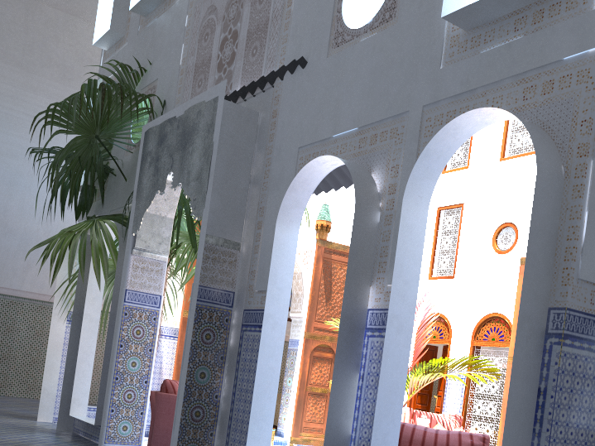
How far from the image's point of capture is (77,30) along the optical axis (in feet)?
34.1

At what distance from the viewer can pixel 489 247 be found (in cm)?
893

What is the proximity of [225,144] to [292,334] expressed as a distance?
4.76 m

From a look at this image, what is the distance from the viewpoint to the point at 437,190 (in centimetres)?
994

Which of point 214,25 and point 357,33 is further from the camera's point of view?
point 214,25

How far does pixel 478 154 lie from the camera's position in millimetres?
9486

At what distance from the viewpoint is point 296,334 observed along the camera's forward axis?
28.6 feet

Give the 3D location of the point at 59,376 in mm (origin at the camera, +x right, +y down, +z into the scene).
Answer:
(-2346, 1499, 6956)

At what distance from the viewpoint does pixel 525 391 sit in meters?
2.41

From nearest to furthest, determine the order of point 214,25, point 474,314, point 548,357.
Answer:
point 548,357 → point 214,25 → point 474,314

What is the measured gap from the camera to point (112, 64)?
21.0 feet

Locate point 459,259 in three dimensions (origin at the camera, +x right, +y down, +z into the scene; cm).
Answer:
(204, 47, 927)

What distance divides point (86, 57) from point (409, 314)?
8540 mm

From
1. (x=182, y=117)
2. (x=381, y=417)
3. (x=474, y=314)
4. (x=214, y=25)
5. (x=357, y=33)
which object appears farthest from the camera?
(x=474, y=314)

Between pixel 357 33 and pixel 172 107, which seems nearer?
pixel 357 33

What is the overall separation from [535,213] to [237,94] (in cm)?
273

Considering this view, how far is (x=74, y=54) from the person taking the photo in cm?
1034

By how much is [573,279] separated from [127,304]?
11.1 ft

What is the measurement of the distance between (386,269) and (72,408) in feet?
12.6

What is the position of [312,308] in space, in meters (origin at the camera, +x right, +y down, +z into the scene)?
(0.18, 1.02, 8.67)

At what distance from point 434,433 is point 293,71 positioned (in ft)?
7.11

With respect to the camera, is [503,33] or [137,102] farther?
[137,102]

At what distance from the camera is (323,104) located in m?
3.97
